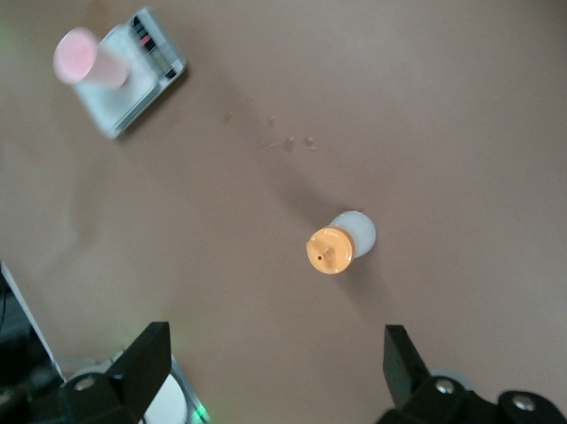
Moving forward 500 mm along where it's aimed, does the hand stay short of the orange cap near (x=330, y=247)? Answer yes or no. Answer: no
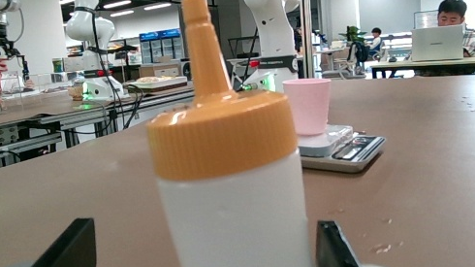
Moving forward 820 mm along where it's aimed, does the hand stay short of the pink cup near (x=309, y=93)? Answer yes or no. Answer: no
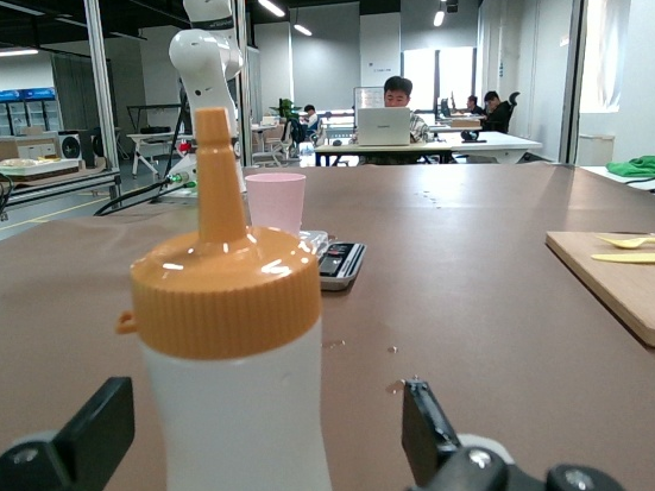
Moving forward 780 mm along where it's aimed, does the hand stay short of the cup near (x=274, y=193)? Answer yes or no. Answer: no
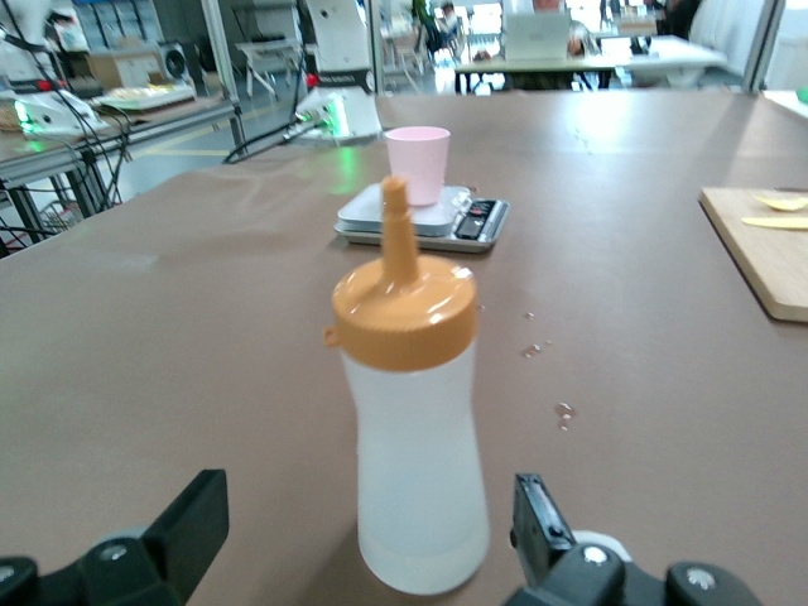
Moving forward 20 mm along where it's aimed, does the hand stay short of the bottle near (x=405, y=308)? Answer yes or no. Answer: no
